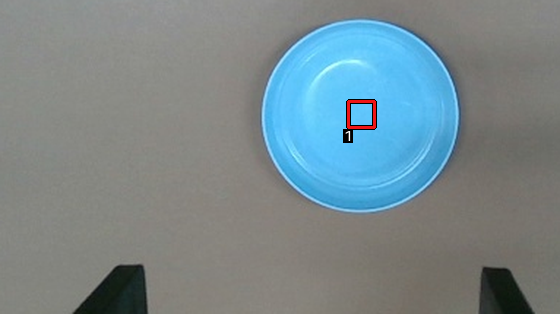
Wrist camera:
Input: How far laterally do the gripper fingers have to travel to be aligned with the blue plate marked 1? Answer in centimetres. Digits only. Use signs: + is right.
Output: +2.4
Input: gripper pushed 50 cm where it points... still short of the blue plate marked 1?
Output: nope
